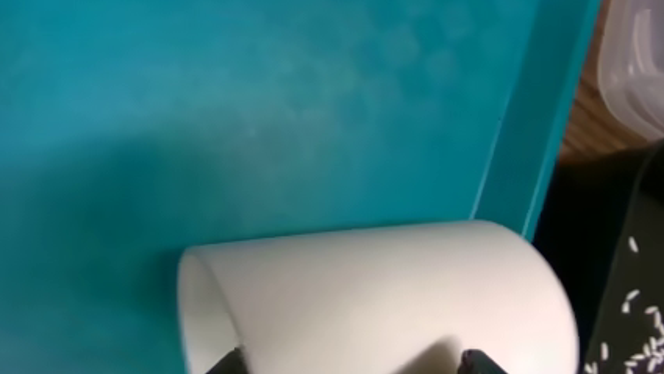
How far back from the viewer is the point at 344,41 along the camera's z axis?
16.1 cm

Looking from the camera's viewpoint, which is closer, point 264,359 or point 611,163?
point 264,359

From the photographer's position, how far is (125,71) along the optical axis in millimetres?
140

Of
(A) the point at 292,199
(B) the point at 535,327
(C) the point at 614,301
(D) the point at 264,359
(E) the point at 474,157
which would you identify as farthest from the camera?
(C) the point at 614,301

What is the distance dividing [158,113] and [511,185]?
115 mm

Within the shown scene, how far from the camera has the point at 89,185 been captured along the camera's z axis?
138 mm

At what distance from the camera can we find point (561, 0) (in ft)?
0.594

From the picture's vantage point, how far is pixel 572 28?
0.176m

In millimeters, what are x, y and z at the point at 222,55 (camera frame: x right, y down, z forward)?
(-31, -38, 148)

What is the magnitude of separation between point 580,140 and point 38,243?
186 mm

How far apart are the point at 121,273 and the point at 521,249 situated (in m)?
0.106

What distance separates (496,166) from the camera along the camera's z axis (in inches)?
6.95

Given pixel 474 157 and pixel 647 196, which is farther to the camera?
pixel 647 196

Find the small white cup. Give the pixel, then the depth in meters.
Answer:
(377, 301), 0.099 meters

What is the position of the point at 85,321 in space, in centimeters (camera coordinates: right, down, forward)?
(-6.5, 3.6, 13.7)

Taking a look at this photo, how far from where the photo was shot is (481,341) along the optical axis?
103 millimetres

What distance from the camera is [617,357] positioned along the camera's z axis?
0.198 meters

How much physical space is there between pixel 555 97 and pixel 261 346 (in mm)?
137
